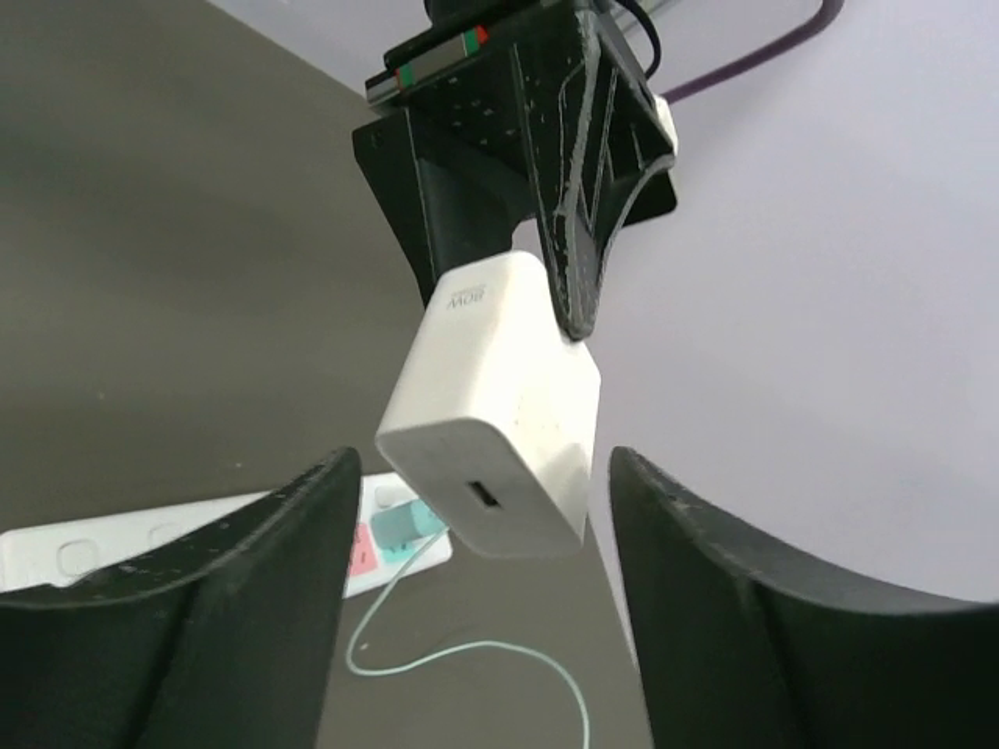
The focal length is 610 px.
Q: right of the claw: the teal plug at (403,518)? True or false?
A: False.
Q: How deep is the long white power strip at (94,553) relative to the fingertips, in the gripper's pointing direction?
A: Roughly 4.5 cm ahead of the tips.
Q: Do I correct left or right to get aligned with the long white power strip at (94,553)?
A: From what I can see, left.
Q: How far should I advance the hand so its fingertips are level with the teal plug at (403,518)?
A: 12.0 cm more.
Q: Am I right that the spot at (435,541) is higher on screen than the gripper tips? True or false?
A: False.
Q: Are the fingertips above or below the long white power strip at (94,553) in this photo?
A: In the photo, the fingertips are above the long white power strip at (94,553).
